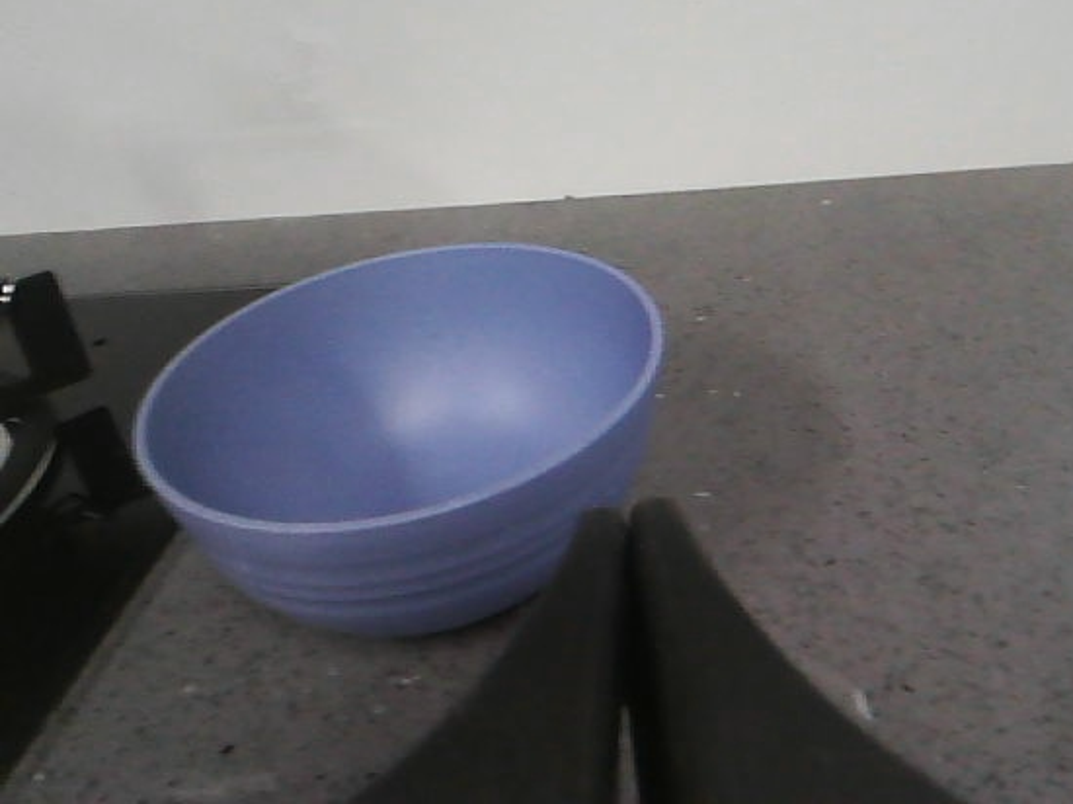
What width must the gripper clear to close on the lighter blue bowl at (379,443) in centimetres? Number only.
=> 12
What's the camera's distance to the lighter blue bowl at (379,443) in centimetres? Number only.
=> 34
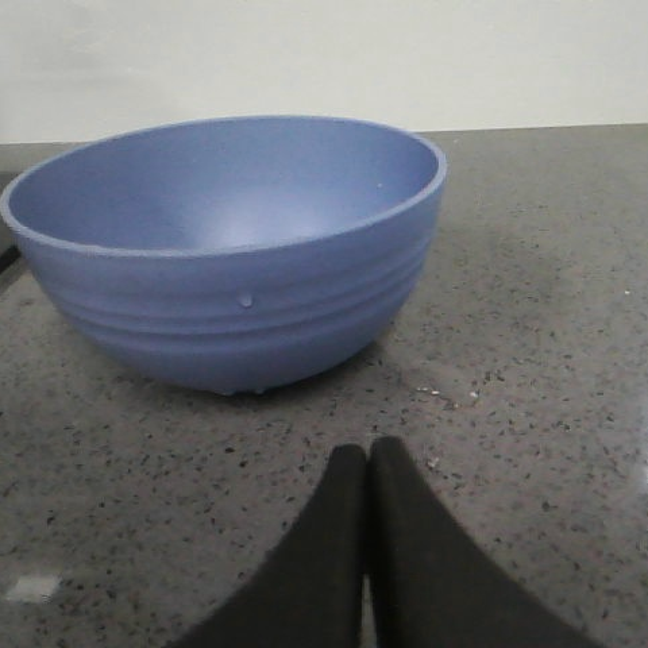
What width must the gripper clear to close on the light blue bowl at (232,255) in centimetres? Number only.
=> 12
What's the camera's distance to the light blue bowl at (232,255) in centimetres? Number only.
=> 17
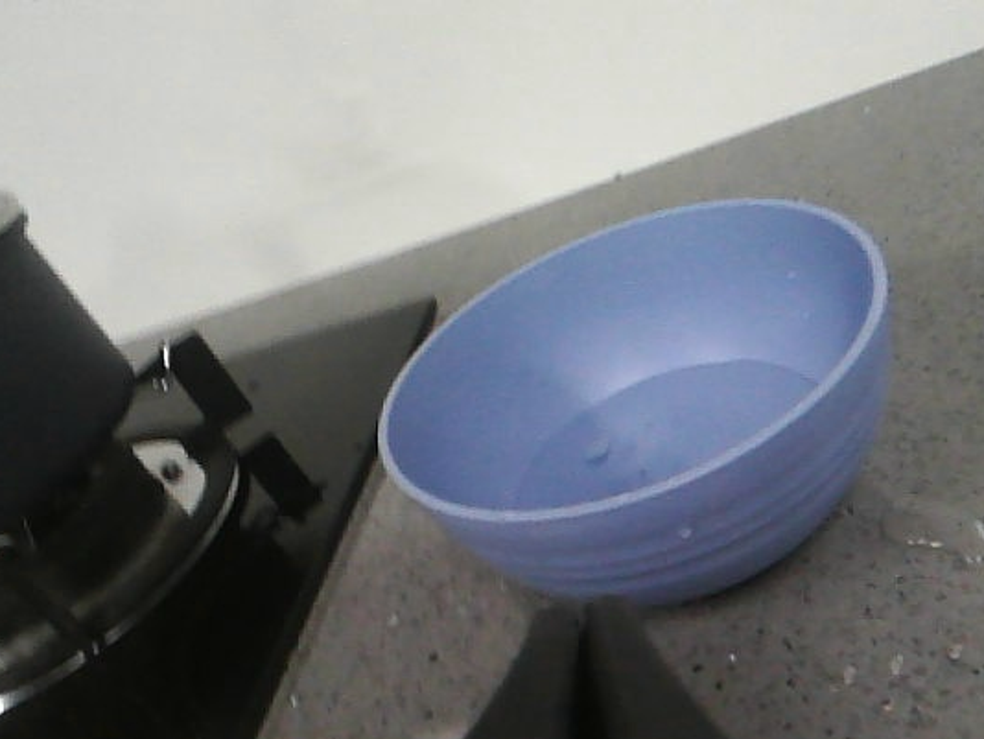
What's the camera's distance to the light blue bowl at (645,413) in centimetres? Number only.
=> 33
